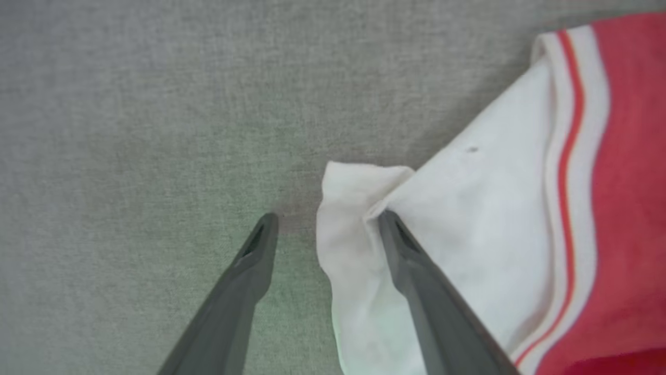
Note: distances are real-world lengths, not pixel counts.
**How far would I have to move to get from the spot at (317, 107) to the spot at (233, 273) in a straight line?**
~75 millimetres

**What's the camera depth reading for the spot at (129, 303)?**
~137 millimetres

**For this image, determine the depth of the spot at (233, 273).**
~75 millimetres

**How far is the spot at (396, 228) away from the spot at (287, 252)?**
~58 millimetres

